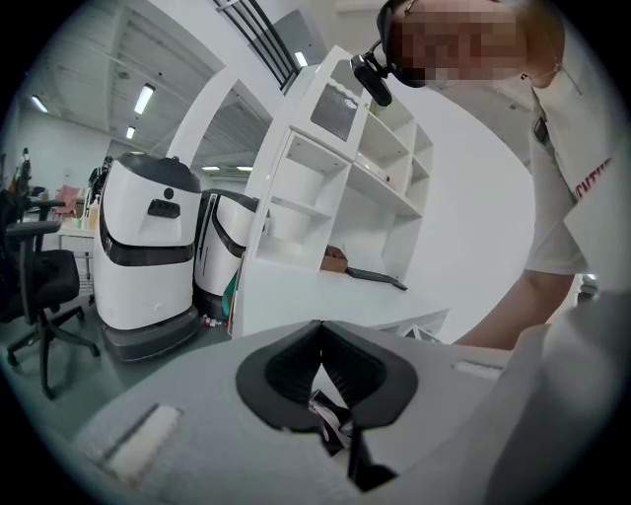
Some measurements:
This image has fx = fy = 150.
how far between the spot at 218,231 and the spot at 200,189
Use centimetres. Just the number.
36.9
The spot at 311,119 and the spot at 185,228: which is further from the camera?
spot at 185,228
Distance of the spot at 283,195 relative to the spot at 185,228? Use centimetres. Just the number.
60.1
